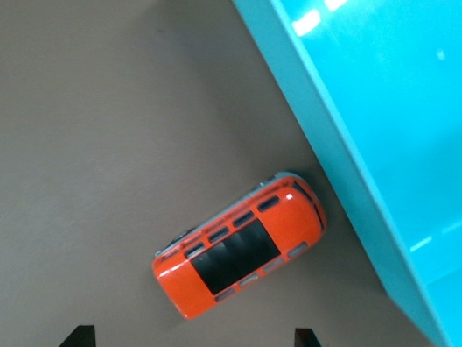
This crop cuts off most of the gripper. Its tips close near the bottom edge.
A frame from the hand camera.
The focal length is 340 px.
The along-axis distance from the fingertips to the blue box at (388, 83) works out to 0.095 m.
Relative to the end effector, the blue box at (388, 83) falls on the right.
